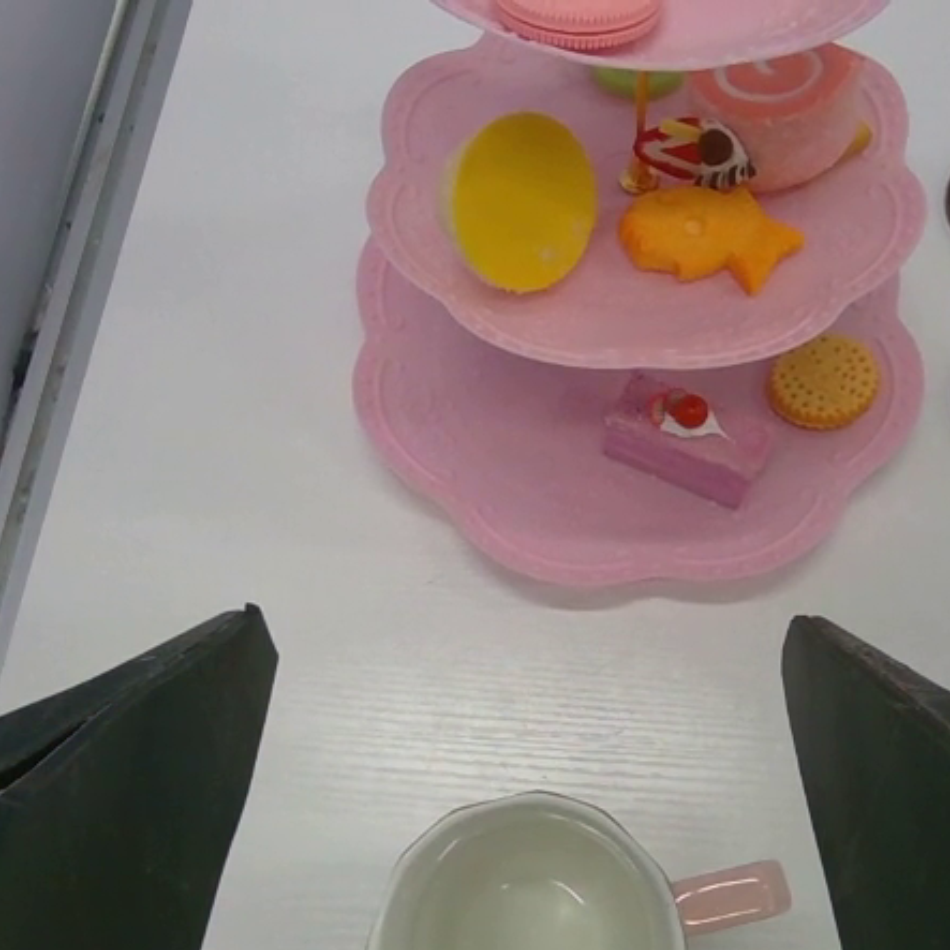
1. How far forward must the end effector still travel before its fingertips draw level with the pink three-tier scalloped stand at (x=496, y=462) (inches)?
Approximately 8.0 inches.
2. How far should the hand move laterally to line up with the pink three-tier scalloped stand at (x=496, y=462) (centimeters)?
Something like 2.6 centimeters to the left.
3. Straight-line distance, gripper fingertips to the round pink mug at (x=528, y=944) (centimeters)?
roughly 19.4 centimeters
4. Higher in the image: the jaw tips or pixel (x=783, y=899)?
In the image, the jaw tips appear higher than pixel (x=783, y=899).
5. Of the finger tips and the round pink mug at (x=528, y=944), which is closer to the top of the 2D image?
The finger tips are closer to the top edge than the round pink mug at (x=528, y=944).
